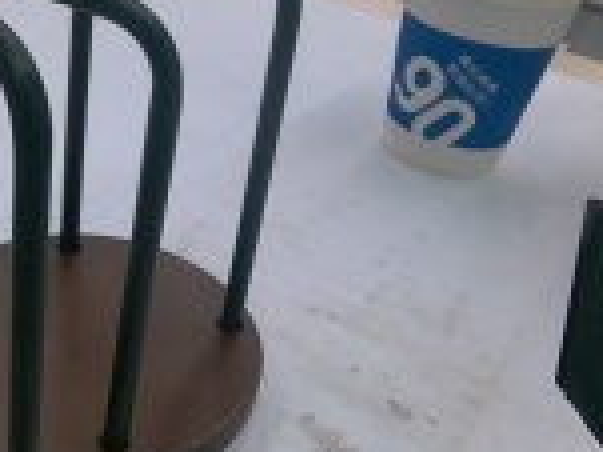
Measured from the camera, the closer of the point at (137, 306) and the point at (573, 178) is the point at (137, 306).
Out of the point at (109, 418) and the point at (209, 198), the one further from the camera is the point at (209, 198).
The point at (529, 330) is at a depth of 33 centimetres.
The point at (453, 230) appears at a camera distance of 39 centimetres.
The straight-line distance between the point at (137, 306) and the point at (497, 282) is 20 centimetres.
Looking through the camera, the point at (497, 282) is about 36 centimetres away.
